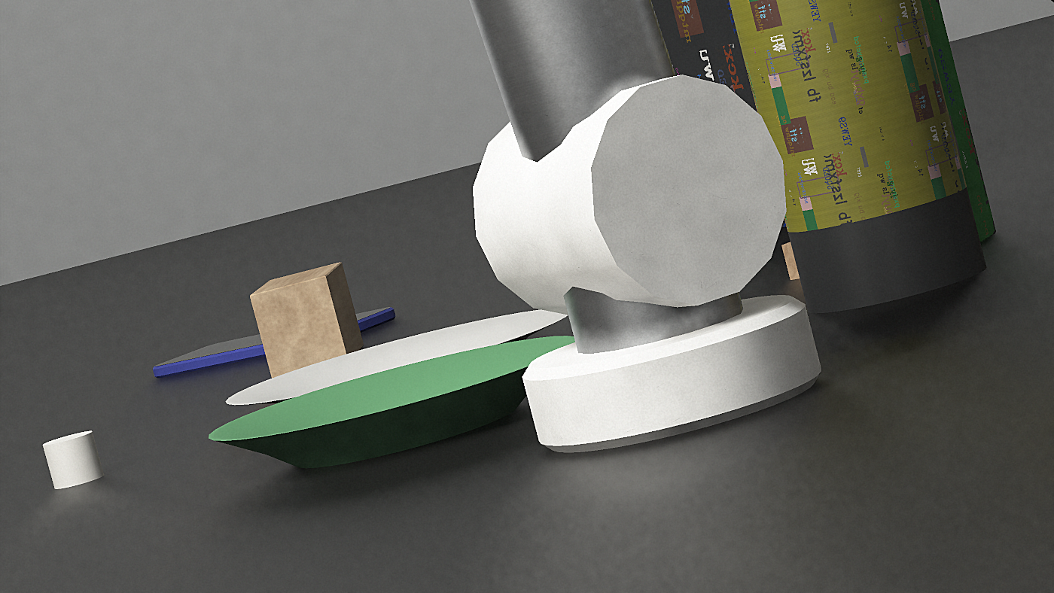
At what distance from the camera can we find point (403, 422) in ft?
4.611

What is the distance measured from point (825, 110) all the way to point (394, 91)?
278.1 centimetres

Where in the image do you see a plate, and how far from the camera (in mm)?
(388, 393), 1545 mm

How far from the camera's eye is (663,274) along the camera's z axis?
49.24 inches

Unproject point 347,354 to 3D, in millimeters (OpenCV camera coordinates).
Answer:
(-99, 32, 1786)

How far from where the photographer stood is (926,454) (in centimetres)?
105.9

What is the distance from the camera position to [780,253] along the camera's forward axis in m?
1.887

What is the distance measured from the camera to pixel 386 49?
4.256 meters

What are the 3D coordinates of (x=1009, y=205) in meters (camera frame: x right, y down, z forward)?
(0.272, -0.051, 1.817)

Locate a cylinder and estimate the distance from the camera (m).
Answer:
(73,460), 1.631 m

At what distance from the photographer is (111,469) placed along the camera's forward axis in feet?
5.464

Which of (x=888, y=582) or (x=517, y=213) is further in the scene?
(x=517, y=213)

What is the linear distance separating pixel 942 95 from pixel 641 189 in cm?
32.6

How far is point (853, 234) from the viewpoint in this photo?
59.47 inches

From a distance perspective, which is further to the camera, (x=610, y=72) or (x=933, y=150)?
(x=933, y=150)

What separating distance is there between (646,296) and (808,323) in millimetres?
78

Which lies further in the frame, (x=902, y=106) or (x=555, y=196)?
(x=902, y=106)

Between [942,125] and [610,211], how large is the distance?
330 mm

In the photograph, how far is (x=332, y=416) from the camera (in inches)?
60.32
